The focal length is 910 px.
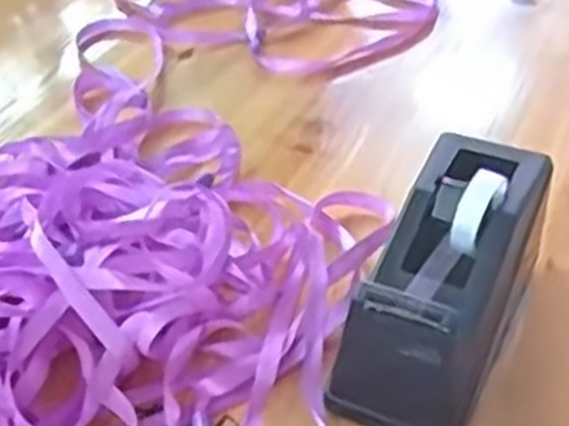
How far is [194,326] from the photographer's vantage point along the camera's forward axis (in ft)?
1.412

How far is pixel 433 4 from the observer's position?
2.506 ft

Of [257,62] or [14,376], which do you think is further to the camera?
[257,62]

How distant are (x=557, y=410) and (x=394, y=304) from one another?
0.339 feet

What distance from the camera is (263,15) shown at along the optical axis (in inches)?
29.05

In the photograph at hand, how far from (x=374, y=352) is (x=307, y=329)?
69 millimetres

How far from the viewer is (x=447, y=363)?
371 mm

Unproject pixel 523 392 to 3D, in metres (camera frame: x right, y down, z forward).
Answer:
(0.108, 0.081, 0.421)

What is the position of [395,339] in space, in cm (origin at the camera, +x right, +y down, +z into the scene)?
(4.4, 5.0, 36.9)

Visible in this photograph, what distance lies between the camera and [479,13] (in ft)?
2.463

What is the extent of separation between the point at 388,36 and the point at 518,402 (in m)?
0.379

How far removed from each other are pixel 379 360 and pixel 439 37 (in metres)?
0.406

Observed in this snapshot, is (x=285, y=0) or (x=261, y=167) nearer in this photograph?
(x=261, y=167)

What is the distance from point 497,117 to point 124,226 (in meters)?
0.289

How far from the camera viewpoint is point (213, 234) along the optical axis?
17.23 inches

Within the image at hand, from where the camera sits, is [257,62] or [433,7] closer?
[257,62]

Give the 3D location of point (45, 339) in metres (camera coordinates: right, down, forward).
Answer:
(-0.106, 0.056, 0.400)

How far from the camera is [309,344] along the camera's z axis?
0.431m

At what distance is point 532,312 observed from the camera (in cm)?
46.6

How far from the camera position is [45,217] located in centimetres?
45.3

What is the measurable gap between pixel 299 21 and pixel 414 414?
0.439 m

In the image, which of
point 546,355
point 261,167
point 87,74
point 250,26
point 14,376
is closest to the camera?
point 14,376

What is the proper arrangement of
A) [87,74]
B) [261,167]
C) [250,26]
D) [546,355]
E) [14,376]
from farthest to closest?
1. [250,26]
2. [87,74]
3. [261,167]
4. [546,355]
5. [14,376]
